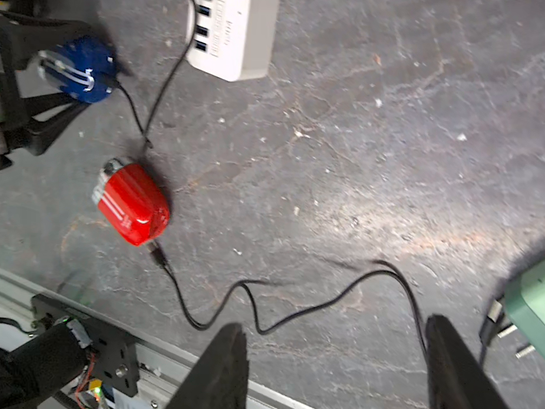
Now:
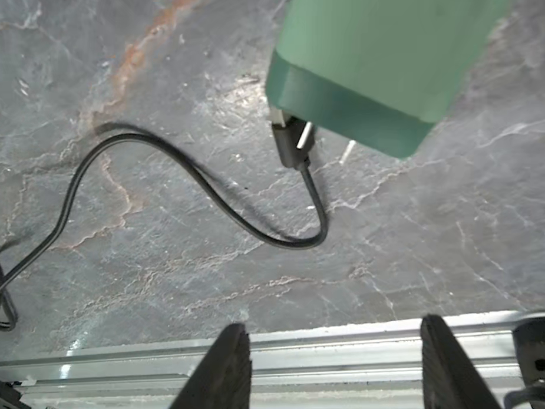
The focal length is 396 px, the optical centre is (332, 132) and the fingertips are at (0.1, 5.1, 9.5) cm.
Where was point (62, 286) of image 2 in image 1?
[263, 323]
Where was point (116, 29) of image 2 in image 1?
[426, 230]
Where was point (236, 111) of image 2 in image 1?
[460, 294]
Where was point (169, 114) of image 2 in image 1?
[422, 276]
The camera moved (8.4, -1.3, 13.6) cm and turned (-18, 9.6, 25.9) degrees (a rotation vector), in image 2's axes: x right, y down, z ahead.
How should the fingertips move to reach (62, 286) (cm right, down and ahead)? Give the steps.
Match in image 1: (263, 323)
Lens distortion: small
Without the rotation = (263, 323) rotated by (18, -9.6, -25.9) degrees = (263, 216)
Disparity in x = 263 − 62 = 201 px
Pixels from centre = 263 − 332 = -69 px
Depth = (focal length × move right − pixels from centre × move ahead) / disparity = (396 × 8.4 − (-69) × 13.6) / 201 = (3326.4 − (-938.4)) / 201 = 4264.8 / 201 = 21.2 cm
Right of the camera ≈ -14.5 cm
Down from the camera ≈ 7.7 cm
Offset = (right, down, depth) − fingertips = (-14.5, 7.7, 21.2) − (0.1, 5.1, 9.5) = (-14.6, 2.6, 11.7) cm
Is that point where the fingertips would close? no
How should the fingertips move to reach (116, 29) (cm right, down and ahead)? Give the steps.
Match in image 1: (426, 230)
Lens distortion: small
Without the rotation = (426, 230) rotated by (18, -9.6, -25.9) degrees = (363, 72)
Disparity in x = 363 − 116 = 247 px
Pixels from centre = 363 − 332 = 31 px
Depth = (focal length × move right − pixels from centre × move ahead) / disparity = (396 × 8.4 − 31 × 13.6) / 247 = (3326.4 − 421.6) / 247 = 2904.8 / 247 = 11.8 cm
Right of the camera ≈ -6.4 cm
Down from the camera ≈ -2.9 cm
Offset = (right, down, depth) − fingertips = (-6.4, -2.9, 11.8) − (0.1, 5.1, 9.5) = (-6.5, -8.0, 2.3) cm
Is that point where the fingertips would close? no
